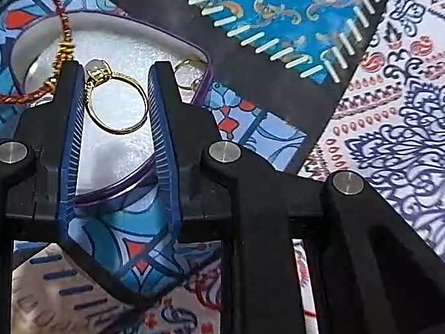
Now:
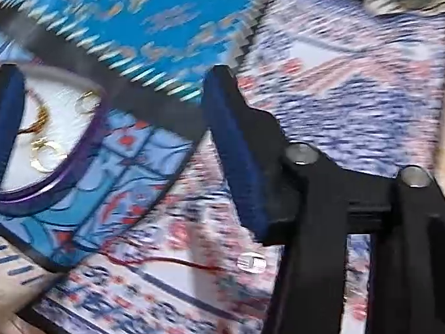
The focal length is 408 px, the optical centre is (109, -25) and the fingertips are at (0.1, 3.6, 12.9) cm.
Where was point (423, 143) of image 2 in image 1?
out of view
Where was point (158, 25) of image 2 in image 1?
out of view
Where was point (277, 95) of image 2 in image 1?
[406, 81]
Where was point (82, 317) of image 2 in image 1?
out of view
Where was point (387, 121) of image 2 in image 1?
out of view
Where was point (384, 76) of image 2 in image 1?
out of view
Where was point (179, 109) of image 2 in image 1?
[293, 89]
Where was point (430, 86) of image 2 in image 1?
out of view
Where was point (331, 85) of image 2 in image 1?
out of view
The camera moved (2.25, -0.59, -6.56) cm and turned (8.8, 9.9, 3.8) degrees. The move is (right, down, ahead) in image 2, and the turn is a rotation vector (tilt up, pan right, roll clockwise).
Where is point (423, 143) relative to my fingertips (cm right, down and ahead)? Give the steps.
Same point in image 1: out of view, so can't triangulate
Depth ~ 18.0 cm
Right of the camera ~ 19.6 cm
Down from the camera ~ 10.4 cm
From the fingertips = (right, down, depth) - fingertips = (19.6, 10.4, 18.0) - (0.1, 3.6, 12.9) = (19.5, 6.8, 5.1) cm
Between the fingers? no
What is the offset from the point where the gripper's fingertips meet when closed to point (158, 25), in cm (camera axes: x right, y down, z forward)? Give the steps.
Same point in image 1: out of view, so can't triangulate
Depth ~ 32.3 cm
Right of the camera = (x - centre x) * depth / focal length = (158 - 109) * 32.3 / 408 = 3.9 cm
Down from the camera = (y - centre y) * depth / focal length = (25 - (-25)) * 32.3 / 408 = 4.0 cm
From the fingertips = (right, down, depth) - fingertips = (3.9, 4.0, 32.3) - (0.1, 3.6, 12.9) = (3.8, 0.4, 19.4) cm
Between the fingers? no
